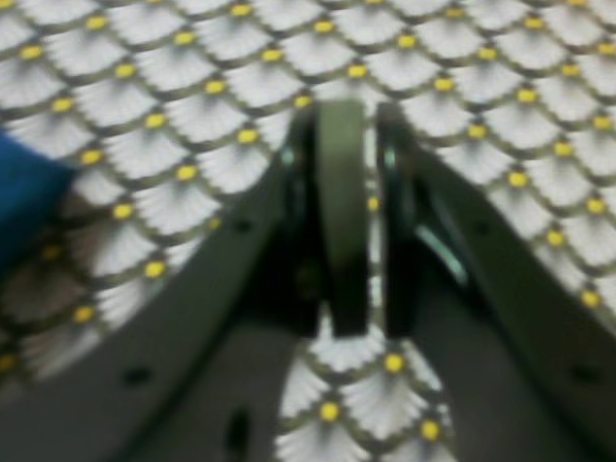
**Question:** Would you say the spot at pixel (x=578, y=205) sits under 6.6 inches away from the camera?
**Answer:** no

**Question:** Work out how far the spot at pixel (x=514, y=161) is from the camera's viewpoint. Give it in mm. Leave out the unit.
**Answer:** 226

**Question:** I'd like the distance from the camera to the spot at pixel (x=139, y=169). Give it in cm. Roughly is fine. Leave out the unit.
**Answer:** 23

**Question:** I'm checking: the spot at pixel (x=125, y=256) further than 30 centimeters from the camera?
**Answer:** no

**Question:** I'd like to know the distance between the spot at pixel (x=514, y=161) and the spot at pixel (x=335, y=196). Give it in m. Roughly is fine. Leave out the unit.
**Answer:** 0.15

